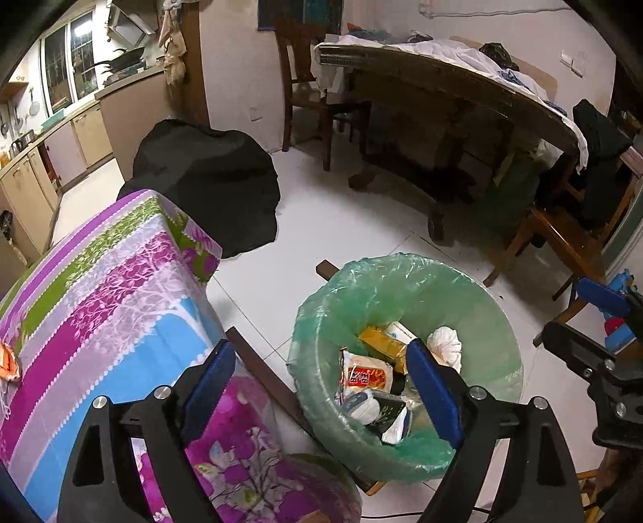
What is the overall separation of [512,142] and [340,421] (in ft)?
5.53

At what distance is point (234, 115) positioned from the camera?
1.17m

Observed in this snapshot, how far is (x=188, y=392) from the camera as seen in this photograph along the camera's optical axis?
7.0 cm

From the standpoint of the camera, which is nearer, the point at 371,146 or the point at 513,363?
the point at 513,363

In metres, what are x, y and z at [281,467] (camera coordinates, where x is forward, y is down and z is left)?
(0.136, 0.139, 0.028)

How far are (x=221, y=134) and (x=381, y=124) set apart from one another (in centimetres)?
95.6

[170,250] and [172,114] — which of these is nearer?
[170,250]

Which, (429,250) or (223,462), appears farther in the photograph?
(429,250)

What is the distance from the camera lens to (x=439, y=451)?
0.522 ft

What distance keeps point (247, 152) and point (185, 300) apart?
3.485ft

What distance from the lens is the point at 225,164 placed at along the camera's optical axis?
3.161ft

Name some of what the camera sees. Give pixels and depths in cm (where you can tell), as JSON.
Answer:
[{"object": "long wooden table", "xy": [462, 81]}, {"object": "green bag", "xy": [474, 298], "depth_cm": 27.1}, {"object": "red-and-white pack", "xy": [365, 376], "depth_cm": 25.1}, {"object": "white wad", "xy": [444, 342], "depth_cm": 30.1}]

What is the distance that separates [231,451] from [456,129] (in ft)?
2.82

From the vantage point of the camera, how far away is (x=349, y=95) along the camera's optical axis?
0.76 m

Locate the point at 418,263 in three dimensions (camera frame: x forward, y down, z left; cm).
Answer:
(28.7, -1.3, -12.0)

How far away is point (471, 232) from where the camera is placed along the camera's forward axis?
43.24 inches

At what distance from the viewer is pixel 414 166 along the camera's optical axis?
1078 mm

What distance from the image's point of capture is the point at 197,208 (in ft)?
2.84
